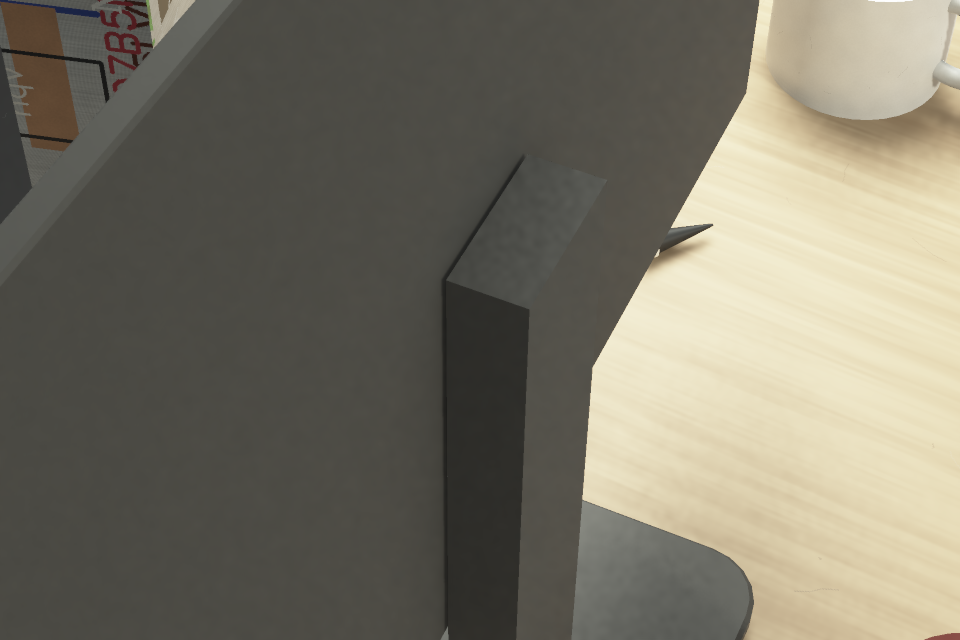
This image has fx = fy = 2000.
**Which one is deeper in the image, the point at column 819, row 16 or the point at column 443, row 567?**
point at column 819, row 16

**What depth would a depth sensor at the camera report for the point at column 574, row 131, in m?**
0.626

**Is the point at column 0, row 198 or is the point at column 115, row 309 the farther one from the camera?**
point at column 0, row 198

**how far the point at column 574, row 131 from the point at column 81, row 227
Use m.**
0.298

**Compute the depth of the point at column 81, row 227 in camera coordinates. Use m.**
0.348

